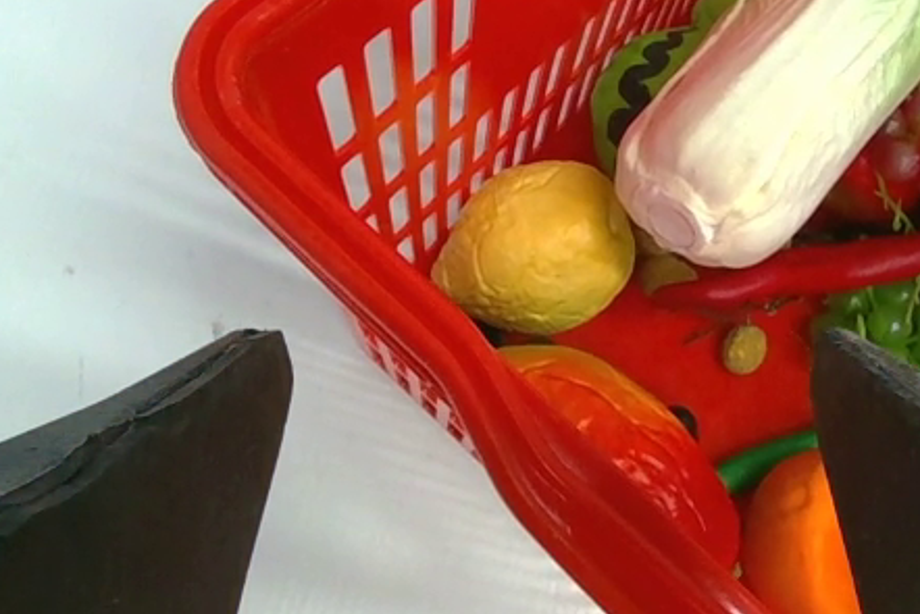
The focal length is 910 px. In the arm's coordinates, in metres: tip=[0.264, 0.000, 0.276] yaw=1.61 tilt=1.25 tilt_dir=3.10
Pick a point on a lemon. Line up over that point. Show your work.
Lemon: pixel (533, 267)
Going straight down, the gripper lands at: (525, 375)
Gap right in the picture ≈ 0.036 m
Gap up in the picture ≈ 0.082 m
Picture right, in the arm's axes = (cos(yaw), sin(yaw)) = (cos(1.61), sin(1.61)) = (-0.039, 0.999)
Picture up, in the arm's axes = (-sin(yaw), cos(yaw)) = (-0.999, -0.039)
Move = gap right * picture right + gap up * picture up = 0.036 * (-0.039, 0.999) + 0.082 * (-0.999, -0.039) = (-0.083, 0.033) m
Goal = tip + move = (0.264, 0.000) + (-0.083, 0.033) = (0.181, 0.033) m
Length of the move = sqrt((-0.083)^2 + 0.033^2) = 0.089 m
Lined up before moving (within 0.02 m)? 0.089 >= 0.02, so no
